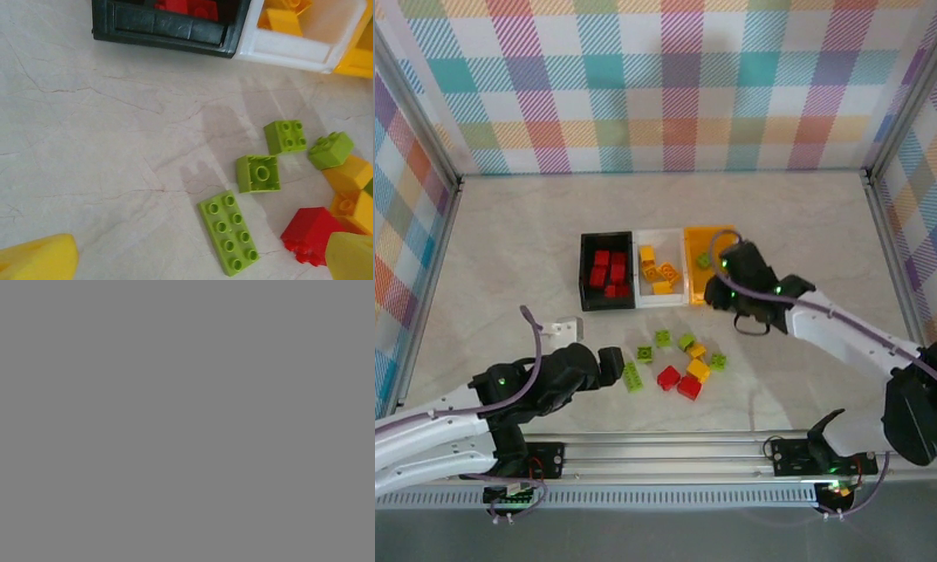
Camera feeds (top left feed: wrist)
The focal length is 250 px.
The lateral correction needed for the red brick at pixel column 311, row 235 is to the right.
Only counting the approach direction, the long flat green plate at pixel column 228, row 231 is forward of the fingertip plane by 87 millimetres.
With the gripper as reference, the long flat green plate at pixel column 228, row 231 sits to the right.
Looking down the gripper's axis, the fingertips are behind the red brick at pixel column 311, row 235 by 87 millimetres.
